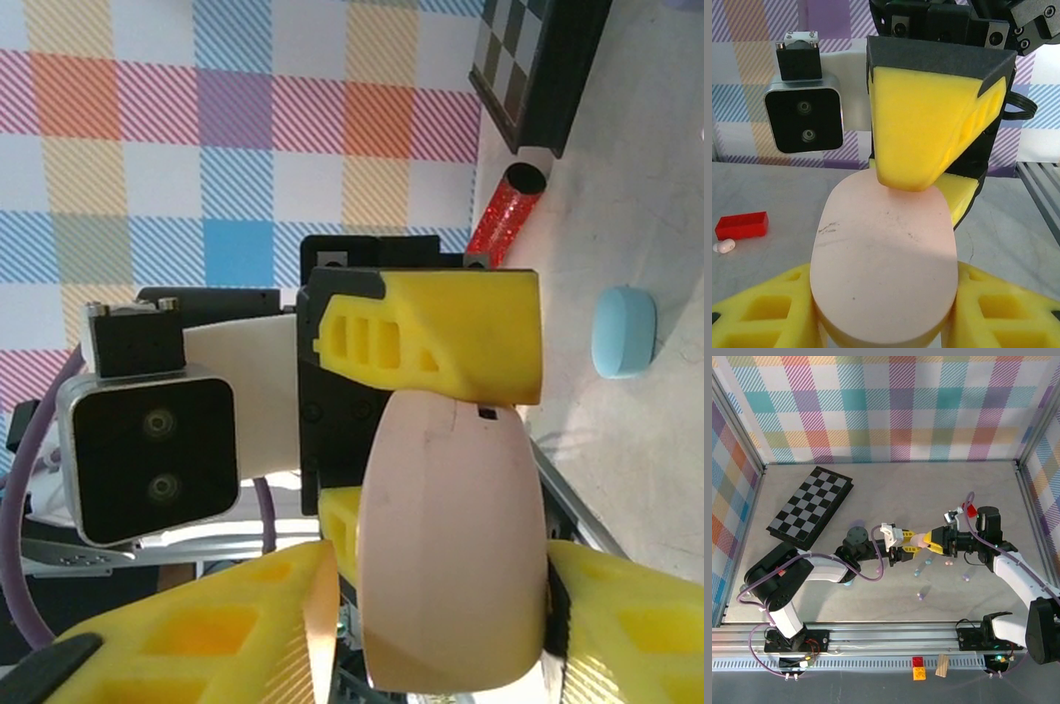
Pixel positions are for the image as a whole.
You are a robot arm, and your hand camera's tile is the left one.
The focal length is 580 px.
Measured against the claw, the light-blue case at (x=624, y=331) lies right.
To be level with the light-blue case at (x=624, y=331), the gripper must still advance 259mm.
